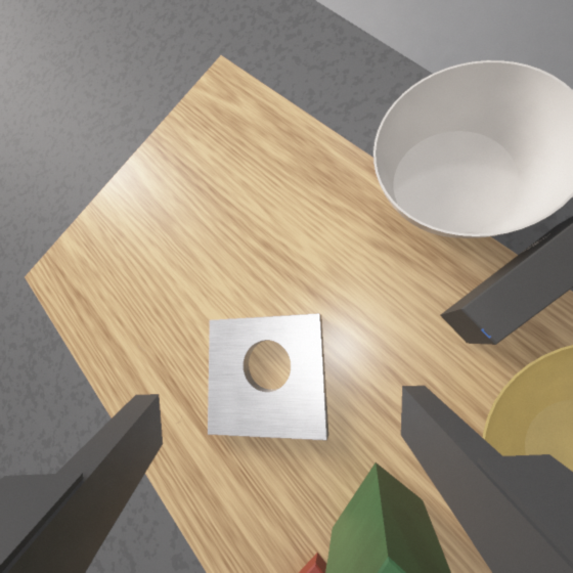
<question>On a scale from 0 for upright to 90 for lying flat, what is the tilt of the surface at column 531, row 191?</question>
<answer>24°.</answer>
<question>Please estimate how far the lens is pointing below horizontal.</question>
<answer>72°.</answer>
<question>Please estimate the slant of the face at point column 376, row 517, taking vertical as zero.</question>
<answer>0°.</answer>
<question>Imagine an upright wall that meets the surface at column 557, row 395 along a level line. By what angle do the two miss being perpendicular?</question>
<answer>34°.</answer>
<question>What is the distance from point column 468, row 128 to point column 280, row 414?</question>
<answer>9.7 inches.</answer>
